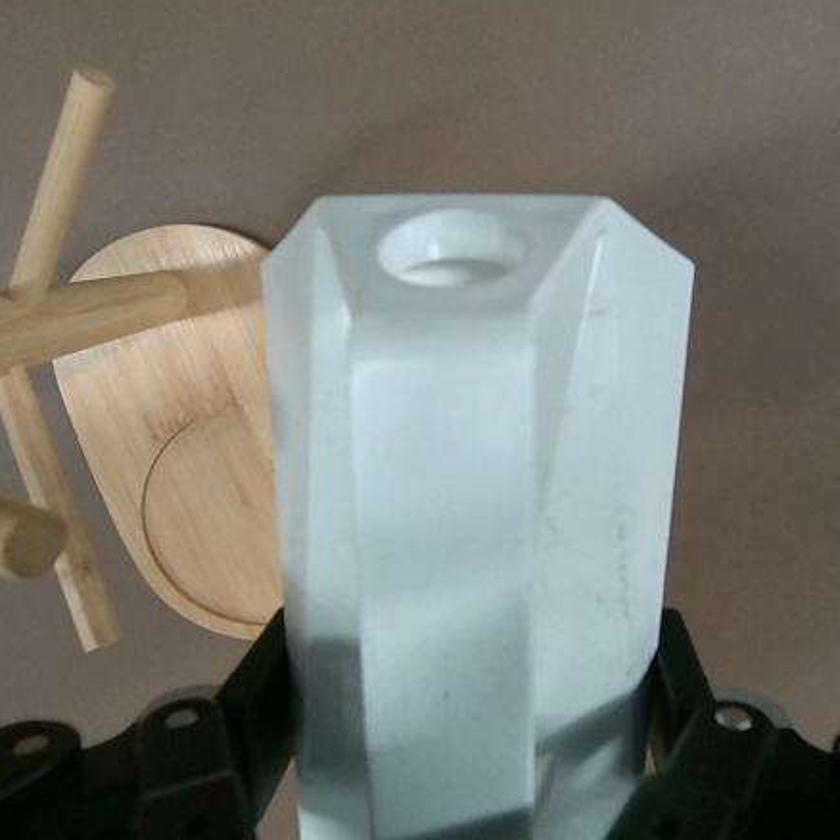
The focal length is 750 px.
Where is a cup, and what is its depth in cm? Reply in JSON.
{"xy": [482, 516], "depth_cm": 9.1}
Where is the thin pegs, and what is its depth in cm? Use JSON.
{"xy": [20, 330], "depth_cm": 21.8}
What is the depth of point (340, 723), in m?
0.110
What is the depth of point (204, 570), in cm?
38.5
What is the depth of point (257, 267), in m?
0.355
